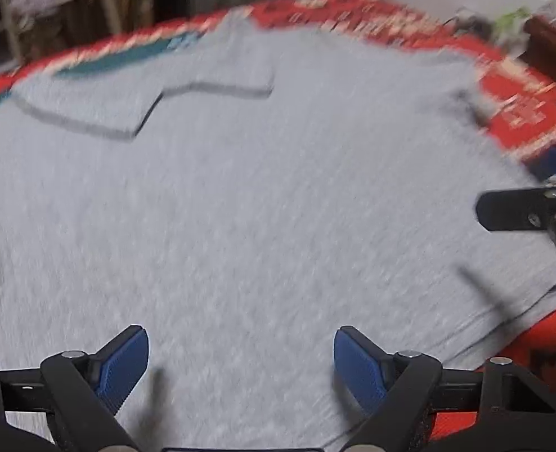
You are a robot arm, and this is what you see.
Q1. Which of pixel (492, 394) or pixel (297, 126) is the shorter distance from the camera?
A1. Pixel (492, 394)

Q2. What's the straight distance from pixel (44, 76) over to pixel (92, 323) (cm)?
A2. About 30 centimetres

Q3. Distance of pixel (92, 323) from the lens (cm)?
A3. About 19 centimetres

Q4. camera to pixel (441, 95) distance pls
Use cm.
A4. About 35 centimetres

Q5. How far from the camera would you say pixel (85, 108) is (cm)?
A5. About 33 centimetres

Q6. i need the depth for pixel (375, 314)
Use cm.
A6. About 20 centimetres

